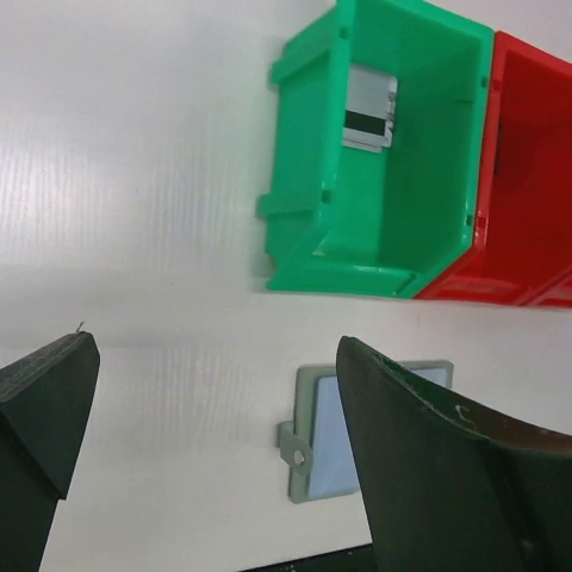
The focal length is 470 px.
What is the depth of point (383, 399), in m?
0.101
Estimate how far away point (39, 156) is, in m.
0.264
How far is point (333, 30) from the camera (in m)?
0.248
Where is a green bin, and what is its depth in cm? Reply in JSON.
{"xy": [362, 221], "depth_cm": 35.4}
